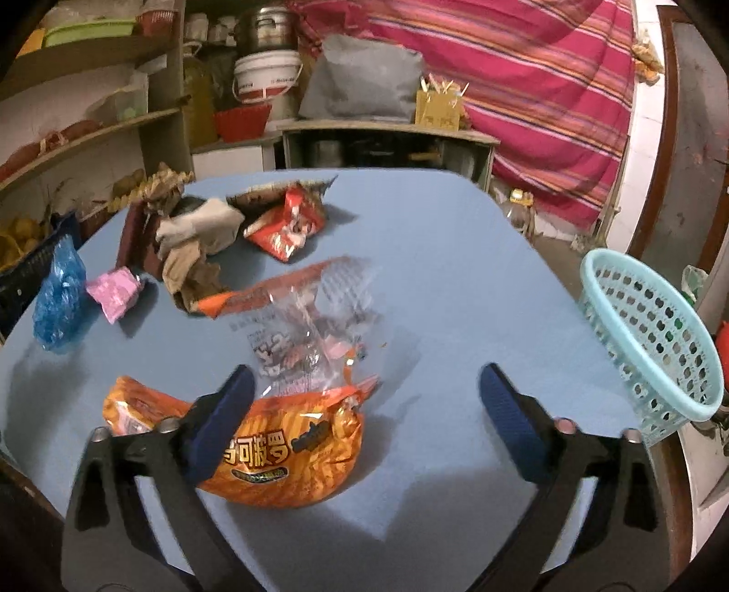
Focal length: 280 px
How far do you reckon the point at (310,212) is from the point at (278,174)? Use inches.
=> 9.6 inches
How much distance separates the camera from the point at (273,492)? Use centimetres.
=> 9.7 centimetres
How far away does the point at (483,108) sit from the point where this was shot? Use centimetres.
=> 101.1 centimetres
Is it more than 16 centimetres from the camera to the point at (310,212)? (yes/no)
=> Yes
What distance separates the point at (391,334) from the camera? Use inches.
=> 7.4 inches
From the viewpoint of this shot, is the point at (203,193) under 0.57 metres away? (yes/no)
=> Yes
